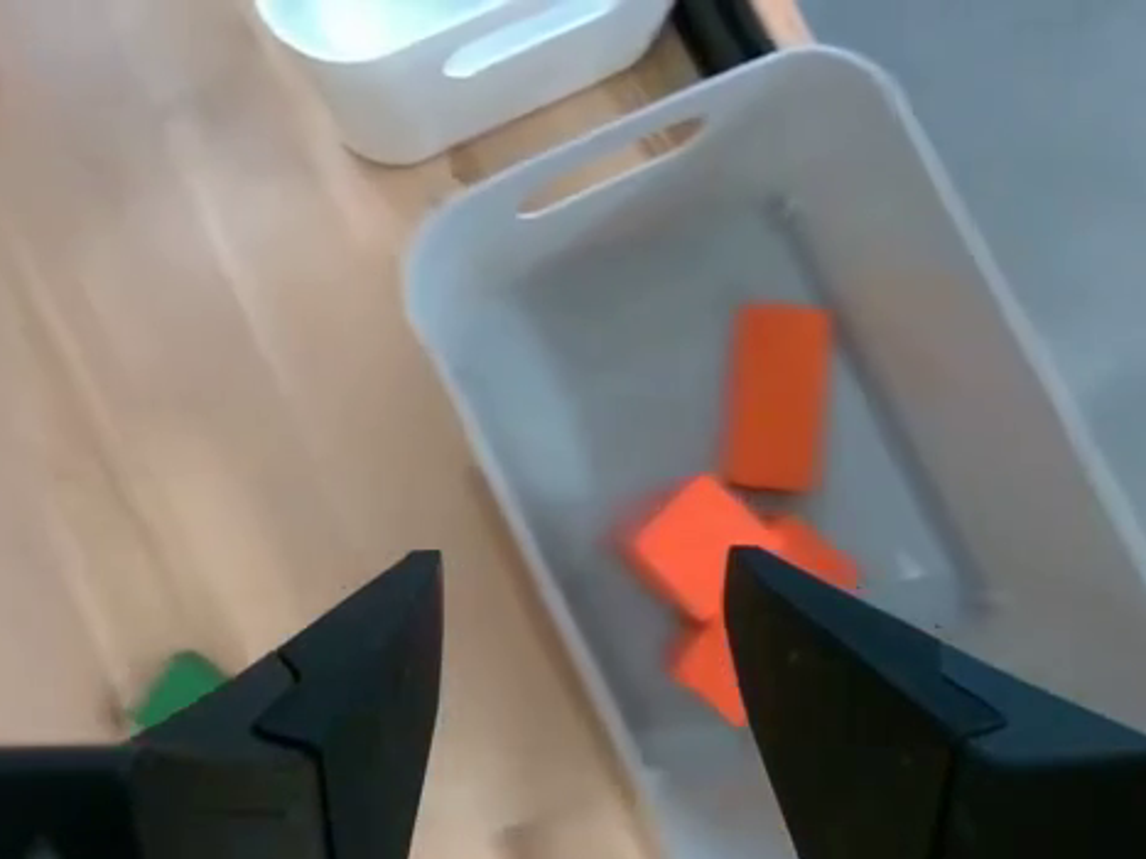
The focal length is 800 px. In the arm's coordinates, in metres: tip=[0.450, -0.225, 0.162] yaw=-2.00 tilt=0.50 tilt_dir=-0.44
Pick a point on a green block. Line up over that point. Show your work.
Green block: pixel (190, 678)
Spot straight below the gripper: (542, 569)
Error right in the picture ≈ -0.115 m
Error up in the picture ≈ -0.036 m
Picture right, in the arm's axes = (cos(yaw), sin(yaw)) = (cos(-2.00), sin(-2.00)) = (-0.416, -0.909)
Picture up, in the arm's axes = (-sin(yaw), cos(yaw)) = (0.909, -0.416)
Move = error right * picture right + error up * picture up = -0.115 * (-0.416, -0.909) + (-0.036) * (0.909, -0.416) = (0.015, 0.120) m
New position = tip + move = (0.450, -0.225) + (0.015, 0.120) = (0.465, -0.105) m
Distance to move = sqrt(0.015^2 + 0.120^2) = 0.121 m
Already lined up (within 0.02 m)? 0.121 >= 0.02, so no
